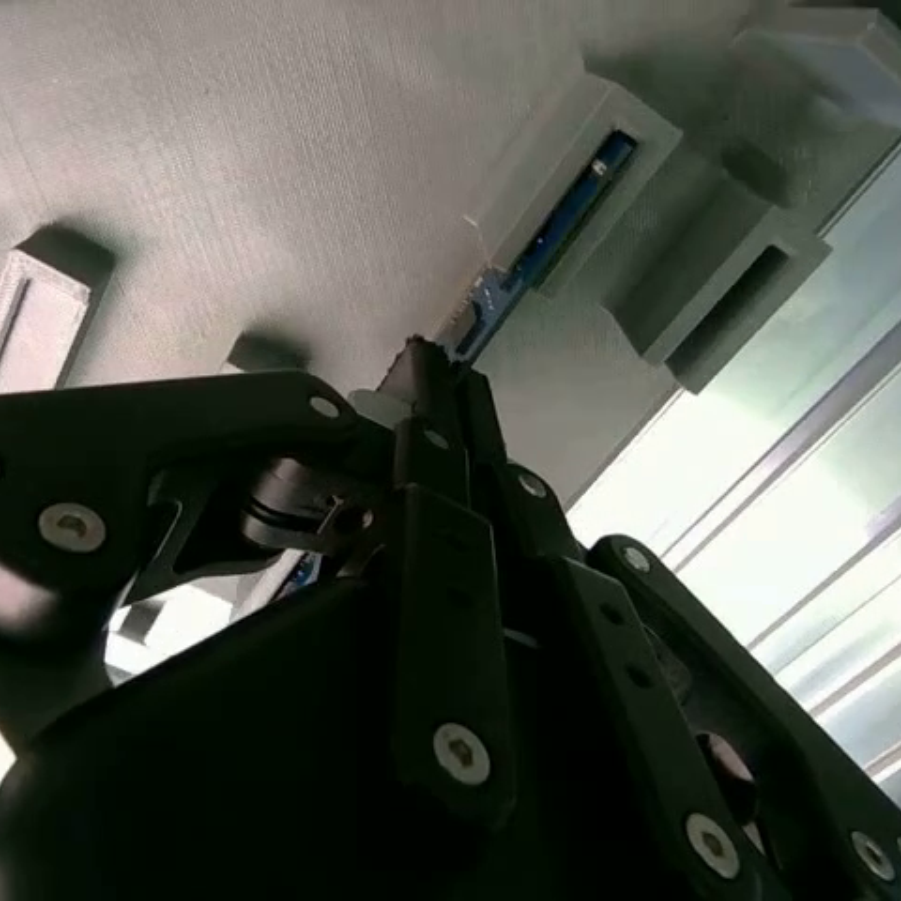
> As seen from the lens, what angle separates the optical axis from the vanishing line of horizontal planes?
57°.
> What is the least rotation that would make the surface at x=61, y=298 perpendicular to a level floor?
84°.
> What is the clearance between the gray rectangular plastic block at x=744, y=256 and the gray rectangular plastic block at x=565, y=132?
18mm.
